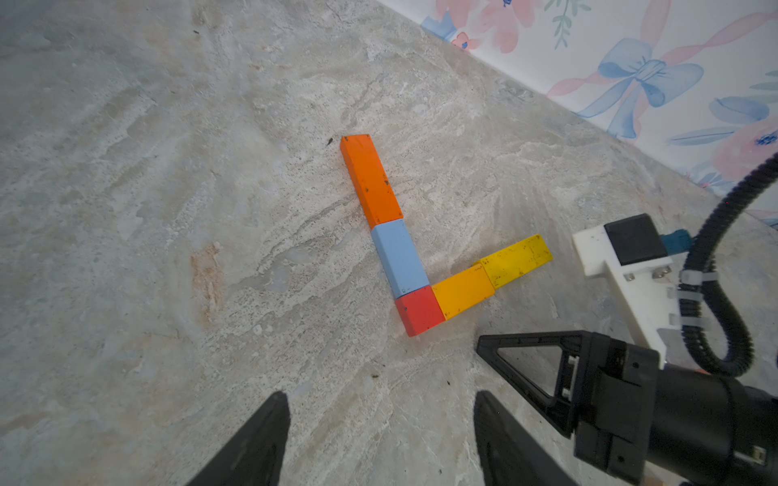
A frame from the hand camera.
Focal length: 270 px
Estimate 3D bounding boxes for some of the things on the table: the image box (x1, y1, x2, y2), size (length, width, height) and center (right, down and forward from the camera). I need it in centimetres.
light blue block: [372, 219, 430, 299], [5.9, 3.1, 1.5], [0.7, 1.3, 23.6] cm

